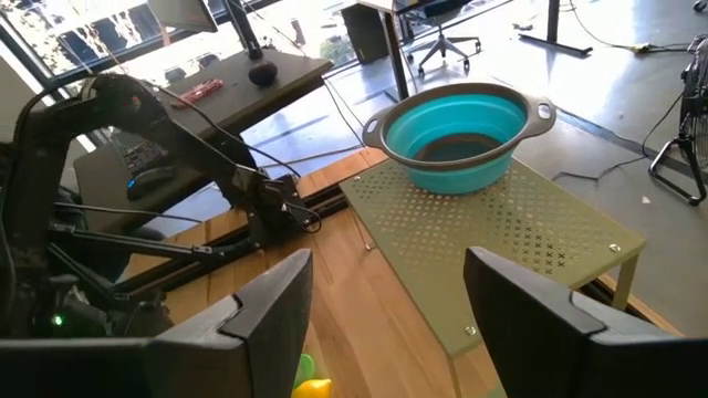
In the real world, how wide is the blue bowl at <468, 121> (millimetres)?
202 mm.
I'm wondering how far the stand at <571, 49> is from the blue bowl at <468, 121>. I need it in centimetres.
297.6 cm.
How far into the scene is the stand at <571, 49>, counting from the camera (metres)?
2.852 m.
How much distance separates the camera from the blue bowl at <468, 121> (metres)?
0.545 m.
